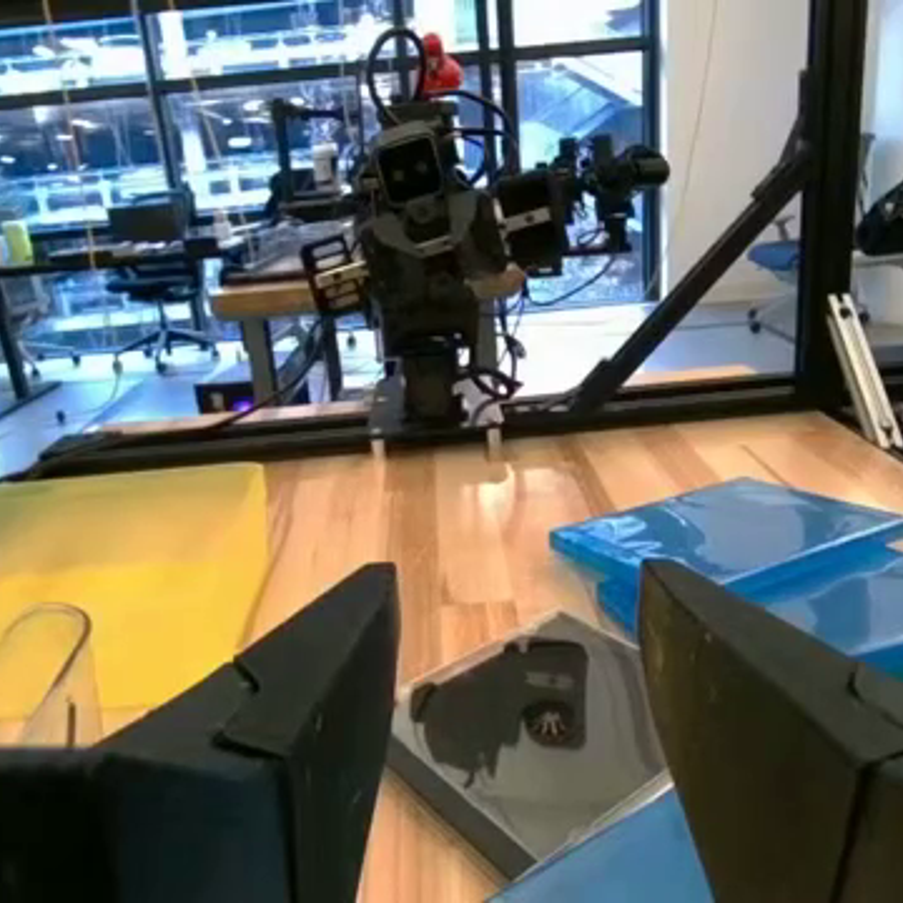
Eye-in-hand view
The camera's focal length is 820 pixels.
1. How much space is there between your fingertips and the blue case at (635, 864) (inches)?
about 8.5 inches
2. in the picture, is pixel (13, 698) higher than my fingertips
no
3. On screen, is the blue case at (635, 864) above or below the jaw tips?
below
